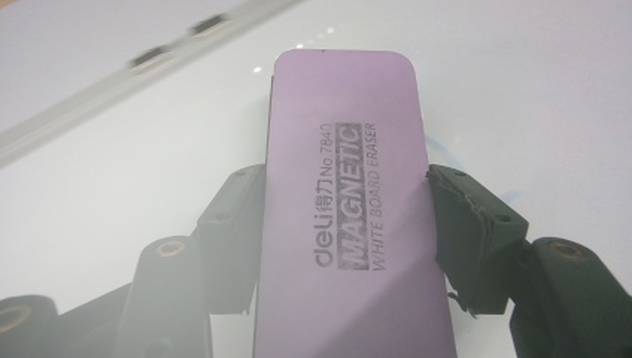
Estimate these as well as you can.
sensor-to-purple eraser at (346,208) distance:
87 mm
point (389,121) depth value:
98 mm
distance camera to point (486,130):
137 mm
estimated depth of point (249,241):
75 mm
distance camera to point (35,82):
171 mm
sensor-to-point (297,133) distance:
96 mm
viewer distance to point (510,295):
68 mm
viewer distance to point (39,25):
189 mm
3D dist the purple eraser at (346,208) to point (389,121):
31 mm
